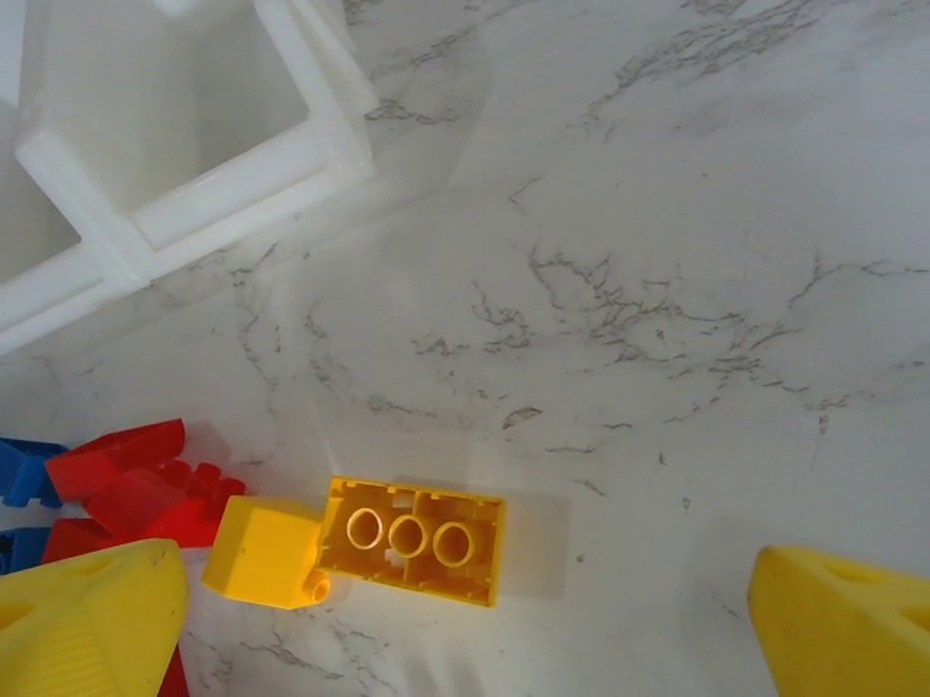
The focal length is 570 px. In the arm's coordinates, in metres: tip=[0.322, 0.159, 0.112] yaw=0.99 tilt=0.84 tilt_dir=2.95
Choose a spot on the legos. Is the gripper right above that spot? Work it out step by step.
Legos: pixel (414, 540)
Where the gripper would land: (593, 560)
Gap right in the picture ≈ -0.053 m
Gap up in the picture ≈ 0.006 m
Picture right, in the arm's axes = (cos(yaw), sin(yaw)) = (cos(0.99), sin(0.99)) = (0.549, 0.836)
Picture up, in the arm's axes = (-sin(yaw), cos(yaw)) = (-0.836, 0.549)
Move = gap right × picture right + gap up × picture up = -0.053 × (0.549, 0.836) + 0.006 × (-0.836, 0.549) = (-0.034, -0.041) m
New position = tip + move = (0.322, 0.159) + (-0.034, -0.041) = (0.288, 0.118) m
Distance to move = √((-0.034)² + (-0.041)²) = 0.053 m
Lined up (within 0.02 m)? 0.053 ≥ 0.02, so no
